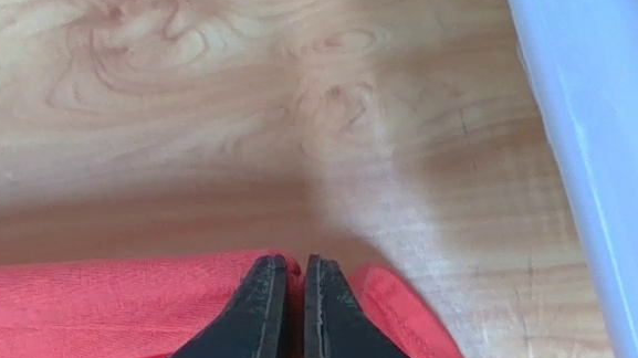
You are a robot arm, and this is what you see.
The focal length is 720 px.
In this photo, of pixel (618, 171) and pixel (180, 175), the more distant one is pixel (180, 175).
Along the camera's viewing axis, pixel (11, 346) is 7.9 inches out.
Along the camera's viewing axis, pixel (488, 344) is 8.1 inches out.
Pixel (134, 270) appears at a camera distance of 7.6 inches.
